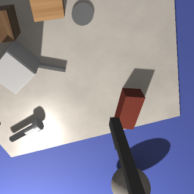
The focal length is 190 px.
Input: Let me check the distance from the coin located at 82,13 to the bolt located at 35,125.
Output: 162 mm.
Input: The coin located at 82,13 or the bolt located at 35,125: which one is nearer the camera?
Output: The coin.
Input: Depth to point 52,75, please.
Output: 241 mm.
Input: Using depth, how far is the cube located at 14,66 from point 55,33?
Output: 60 mm.
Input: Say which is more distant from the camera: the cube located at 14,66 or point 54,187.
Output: Point 54,187.
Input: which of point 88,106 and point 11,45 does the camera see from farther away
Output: Point 88,106.
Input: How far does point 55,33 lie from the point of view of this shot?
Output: 212 mm.
